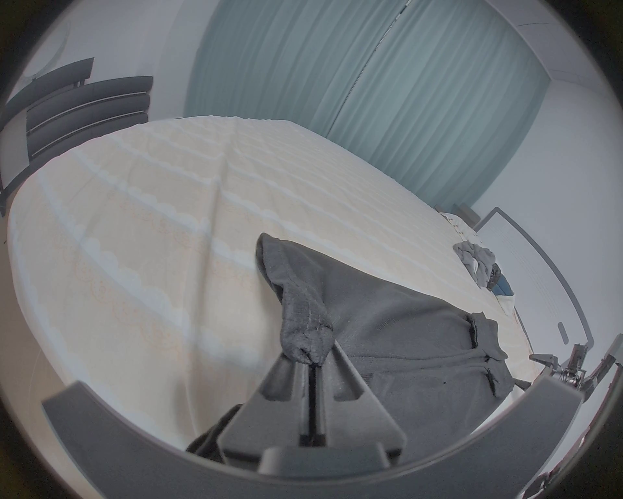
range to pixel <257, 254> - 6.0 inches
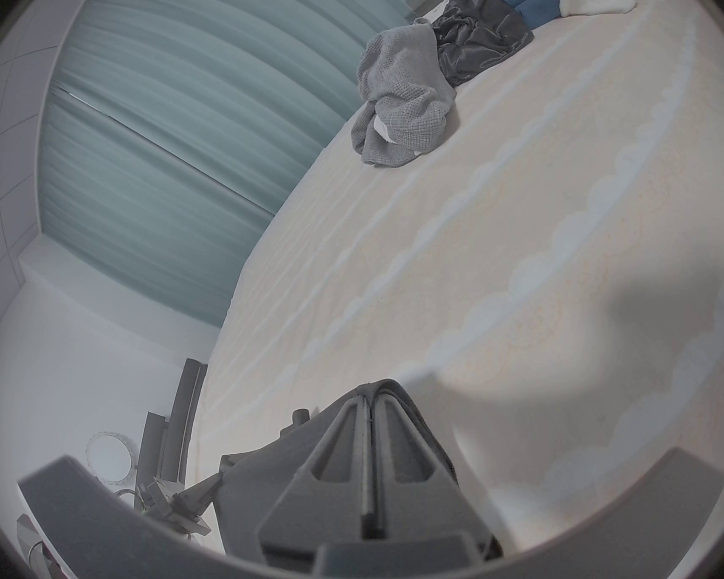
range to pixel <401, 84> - 6.6 inches
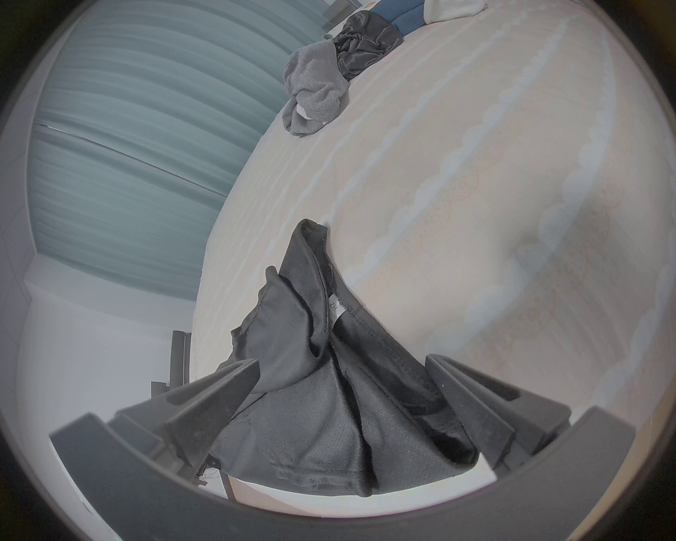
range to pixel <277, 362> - 6.4 inches
